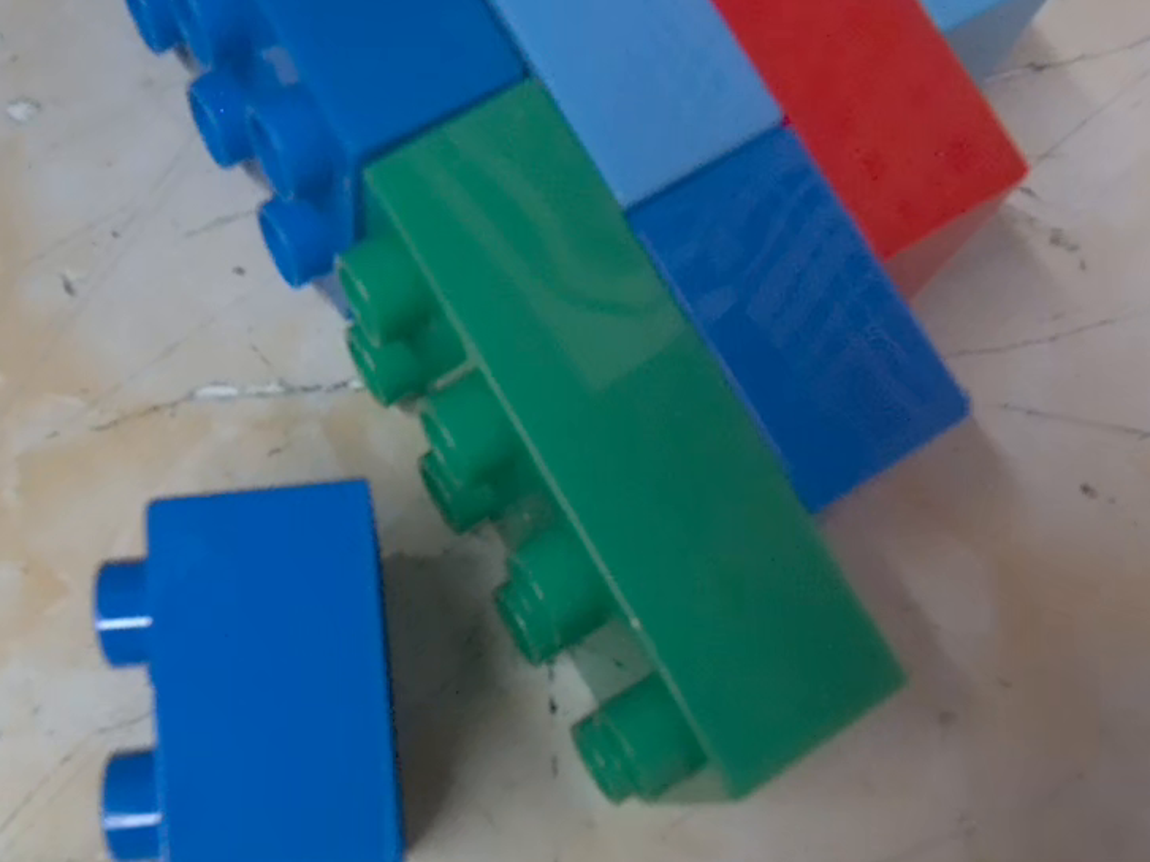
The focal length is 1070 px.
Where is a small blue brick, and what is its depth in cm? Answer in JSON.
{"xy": [781, 286], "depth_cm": 10.3}
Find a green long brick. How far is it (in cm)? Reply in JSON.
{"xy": [517, 319], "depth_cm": 9.9}
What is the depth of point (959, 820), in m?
0.125
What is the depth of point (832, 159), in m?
0.107
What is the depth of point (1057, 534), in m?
0.133
